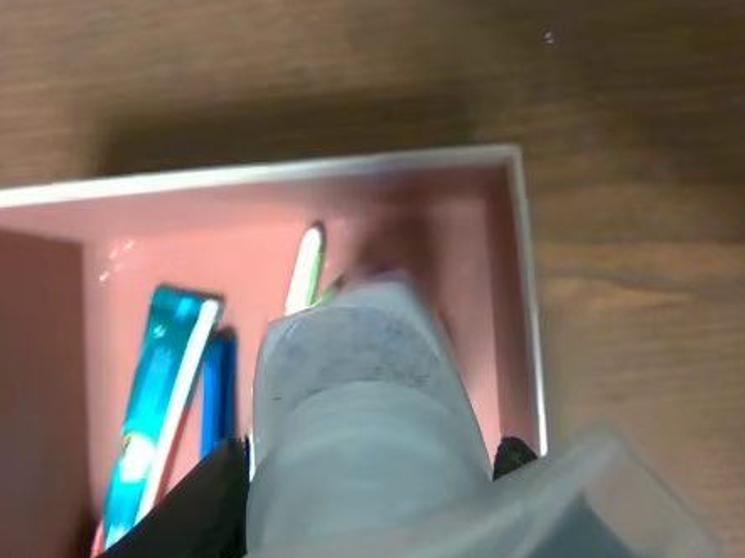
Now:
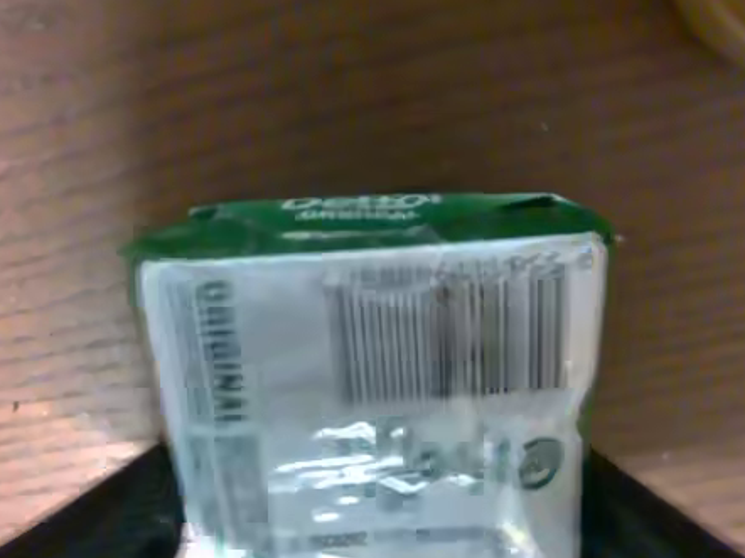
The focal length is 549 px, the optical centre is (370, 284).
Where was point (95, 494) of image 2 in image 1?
on the gripper
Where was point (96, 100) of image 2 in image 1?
out of view
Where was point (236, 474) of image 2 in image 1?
out of view
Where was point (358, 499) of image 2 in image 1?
out of view
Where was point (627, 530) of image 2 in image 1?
on the gripper
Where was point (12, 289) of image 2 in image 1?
out of view
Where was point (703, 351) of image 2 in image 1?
out of view
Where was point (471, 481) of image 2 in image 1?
out of view
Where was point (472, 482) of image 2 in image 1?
out of view
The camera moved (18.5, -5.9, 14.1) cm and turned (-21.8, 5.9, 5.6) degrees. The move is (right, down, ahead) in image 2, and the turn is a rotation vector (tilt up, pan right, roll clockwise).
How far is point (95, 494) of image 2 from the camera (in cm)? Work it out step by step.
Same point in image 1: it moves with the camera, so can't triangulate
Depth by eye ≈ 7.0 cm
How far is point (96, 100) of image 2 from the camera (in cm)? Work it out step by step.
Same point in image 1: out of view, so can't triangulate
Depth by eye ≈ 7.8 cm
